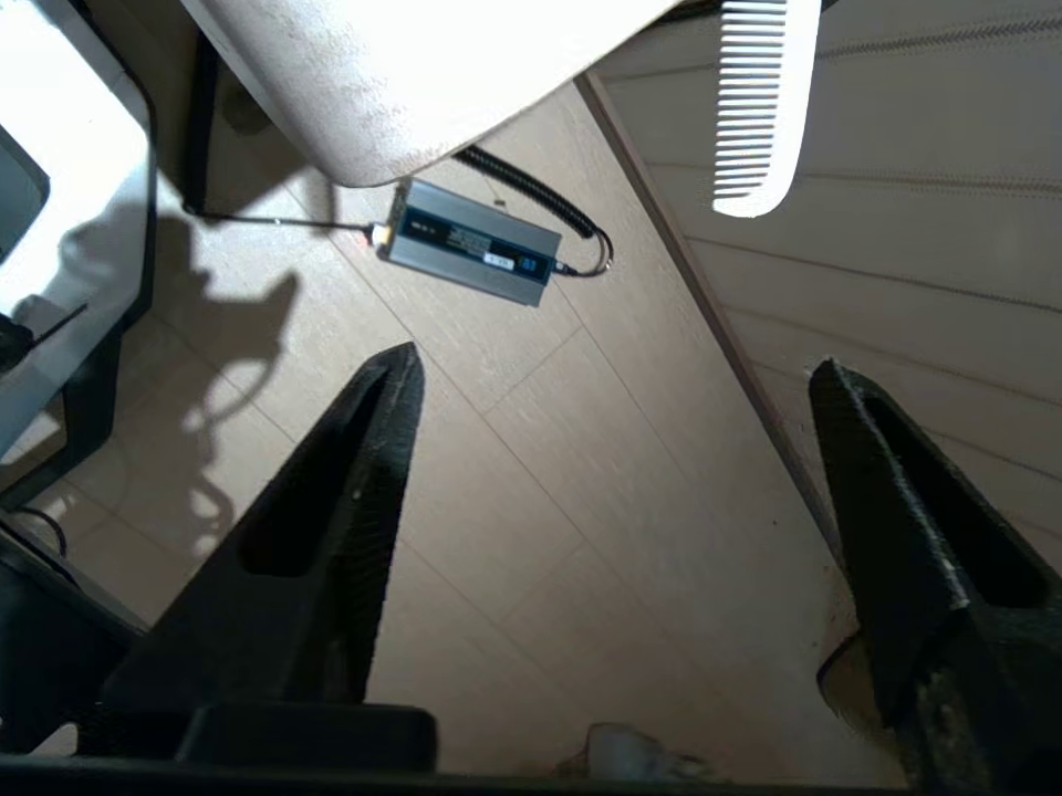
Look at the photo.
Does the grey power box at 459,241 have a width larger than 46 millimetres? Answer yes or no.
Yes
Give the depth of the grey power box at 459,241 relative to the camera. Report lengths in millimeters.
About 906 millimetres
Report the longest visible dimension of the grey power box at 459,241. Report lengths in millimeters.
About 226 millimetres
